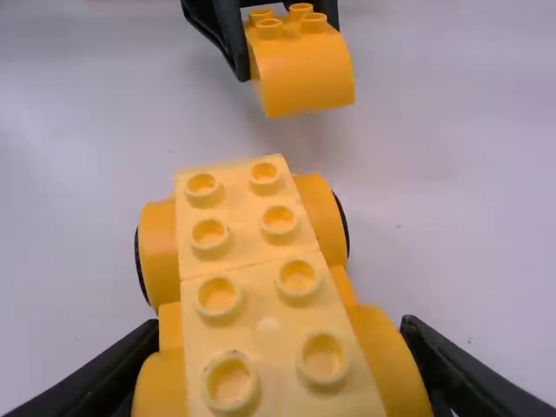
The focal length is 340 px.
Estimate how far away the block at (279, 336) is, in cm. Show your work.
Physical size ≈ 3.1 cm
Edges: (183, 342), (353, 333)
Size in the image = √((353 - 183)² + (342 - 333)²) = 170 px
Distance from the camera = focal length · physical size / size in the image = 340 · 3.1 / 170 = 6.2 cm
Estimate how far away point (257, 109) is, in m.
0.185
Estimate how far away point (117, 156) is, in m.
0.162
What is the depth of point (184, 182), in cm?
8.7
